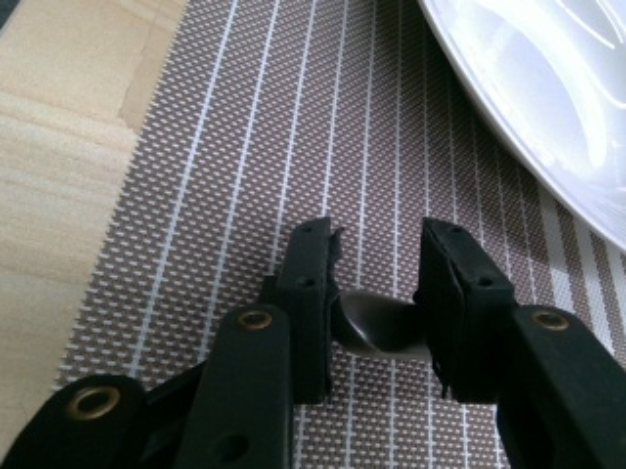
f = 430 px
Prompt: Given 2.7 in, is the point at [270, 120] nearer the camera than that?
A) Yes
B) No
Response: B

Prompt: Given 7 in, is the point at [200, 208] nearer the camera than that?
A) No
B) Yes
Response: B

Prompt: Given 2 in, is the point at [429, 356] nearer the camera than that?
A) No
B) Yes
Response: A

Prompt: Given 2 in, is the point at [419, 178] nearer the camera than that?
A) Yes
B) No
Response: B

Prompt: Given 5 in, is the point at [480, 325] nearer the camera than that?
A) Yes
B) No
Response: A

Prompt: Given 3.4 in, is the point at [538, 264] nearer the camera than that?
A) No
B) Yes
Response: A

